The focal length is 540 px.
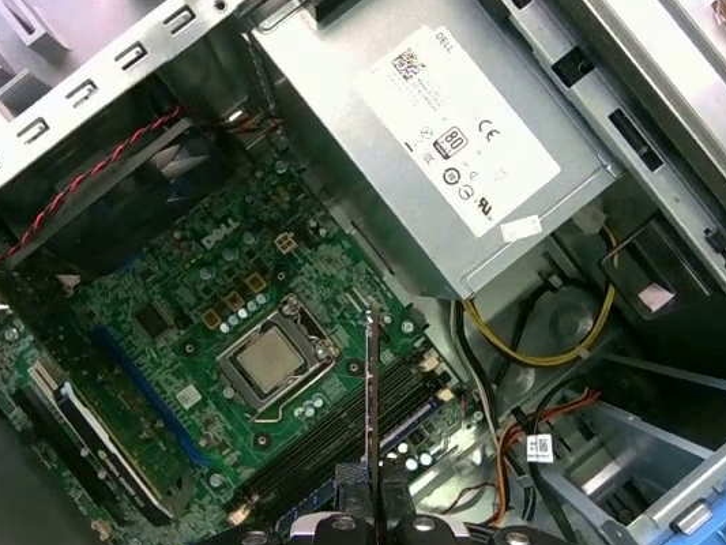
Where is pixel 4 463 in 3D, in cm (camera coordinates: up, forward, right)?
(-11.4, 30.9, -21.3)

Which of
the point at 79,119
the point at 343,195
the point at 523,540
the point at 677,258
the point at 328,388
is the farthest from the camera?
the point at 328,388

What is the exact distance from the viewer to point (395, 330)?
1.147ft

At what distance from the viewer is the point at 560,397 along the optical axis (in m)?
0.358

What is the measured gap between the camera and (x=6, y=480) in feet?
0.992

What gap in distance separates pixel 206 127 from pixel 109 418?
6.18 inches

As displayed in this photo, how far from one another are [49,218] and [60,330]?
0.389 feet

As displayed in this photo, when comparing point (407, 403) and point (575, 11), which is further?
point (407, 403)

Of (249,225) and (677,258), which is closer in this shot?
(677,258)

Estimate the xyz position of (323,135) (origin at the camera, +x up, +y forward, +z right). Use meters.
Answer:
(0.057, 0.225, -0.017)

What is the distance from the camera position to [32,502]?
1.012ft

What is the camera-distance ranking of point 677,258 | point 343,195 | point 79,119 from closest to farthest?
point 79,119, point 677,258, point 343,195

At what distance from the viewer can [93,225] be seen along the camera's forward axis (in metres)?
0.230

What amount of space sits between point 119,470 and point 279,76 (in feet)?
0.680

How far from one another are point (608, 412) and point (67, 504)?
0.331 meters

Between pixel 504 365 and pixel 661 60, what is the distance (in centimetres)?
21.0

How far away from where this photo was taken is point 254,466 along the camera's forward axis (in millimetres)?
341

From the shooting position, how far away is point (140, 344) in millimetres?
340

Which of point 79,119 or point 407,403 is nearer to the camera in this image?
point 79,119

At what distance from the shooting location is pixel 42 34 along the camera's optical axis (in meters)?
0.332

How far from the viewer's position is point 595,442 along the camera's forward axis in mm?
358

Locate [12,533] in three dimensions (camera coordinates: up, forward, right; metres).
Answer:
(-0.142, 0.282, -0.191)

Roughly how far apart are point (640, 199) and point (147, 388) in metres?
0.289
